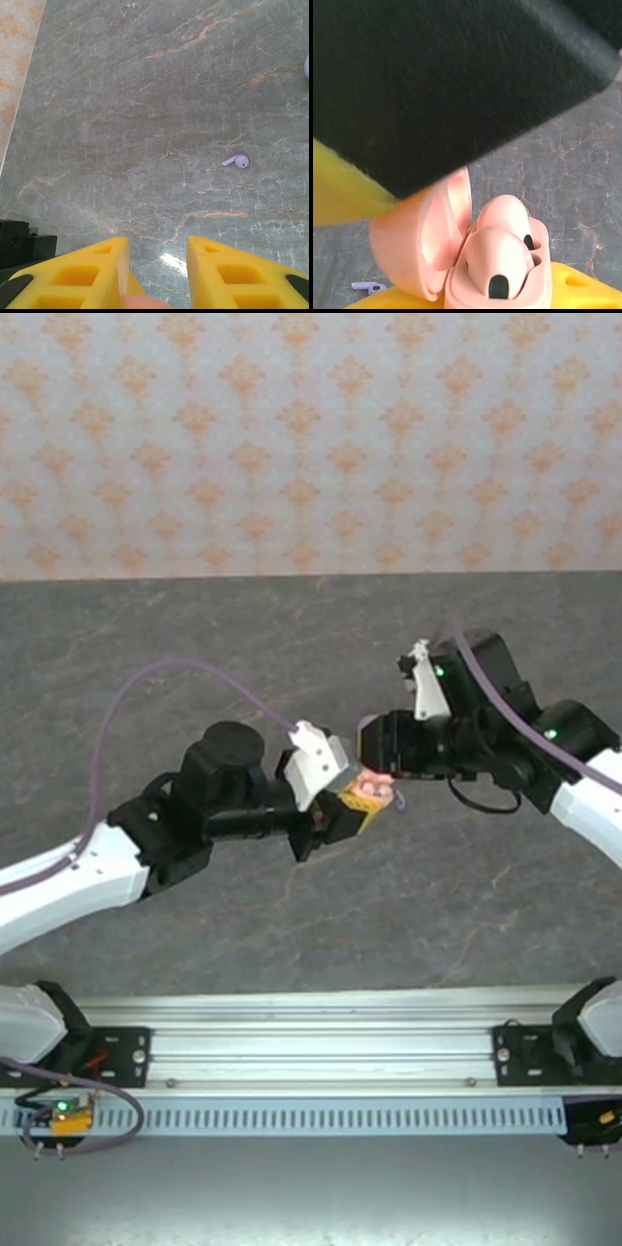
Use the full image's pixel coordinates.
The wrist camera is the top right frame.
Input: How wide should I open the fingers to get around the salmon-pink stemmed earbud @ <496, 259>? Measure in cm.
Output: About 1.2 centimetres.
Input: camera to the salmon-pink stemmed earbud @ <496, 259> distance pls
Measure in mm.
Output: Roughly 61 millimetres from the viewpoint.
